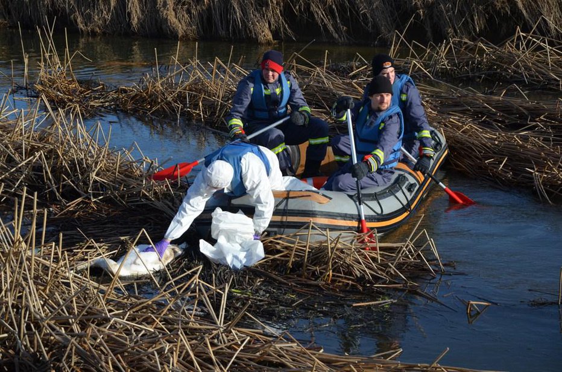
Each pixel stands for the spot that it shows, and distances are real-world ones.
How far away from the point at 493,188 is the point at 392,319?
354cm

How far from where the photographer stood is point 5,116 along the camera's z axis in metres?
8.40

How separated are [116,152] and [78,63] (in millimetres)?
7844

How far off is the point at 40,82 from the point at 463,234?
26.9 feet

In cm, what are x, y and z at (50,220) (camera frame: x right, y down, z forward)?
(-219, 33, 708)

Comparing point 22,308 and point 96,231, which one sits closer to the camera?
point 22,308

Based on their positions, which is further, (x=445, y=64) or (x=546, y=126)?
(x=445, y=64)

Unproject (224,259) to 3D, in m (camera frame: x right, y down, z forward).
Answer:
(-0.46, 0.59, 5.96)

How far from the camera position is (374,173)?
23.8 ft

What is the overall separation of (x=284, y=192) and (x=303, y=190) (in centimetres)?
28

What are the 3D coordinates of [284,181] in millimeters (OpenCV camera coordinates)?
(37, -39, 6969)

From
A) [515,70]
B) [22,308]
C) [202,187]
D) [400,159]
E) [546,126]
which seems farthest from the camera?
[515,70]

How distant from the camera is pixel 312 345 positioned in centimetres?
495

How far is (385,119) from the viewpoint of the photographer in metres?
7.22

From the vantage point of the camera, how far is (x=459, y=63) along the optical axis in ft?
44.6

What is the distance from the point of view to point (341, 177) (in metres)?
7.17

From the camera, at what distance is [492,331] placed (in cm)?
529

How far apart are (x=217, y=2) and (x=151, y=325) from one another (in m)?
14.3

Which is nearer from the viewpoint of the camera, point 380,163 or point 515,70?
point 380,163

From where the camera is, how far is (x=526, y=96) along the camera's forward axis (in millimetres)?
12234

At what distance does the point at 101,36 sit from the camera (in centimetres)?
1919

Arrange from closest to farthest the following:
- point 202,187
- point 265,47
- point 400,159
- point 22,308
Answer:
point 22,308 → point 202,187 → point 400,159 → point 265,47

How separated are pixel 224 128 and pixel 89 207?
13.2 ft
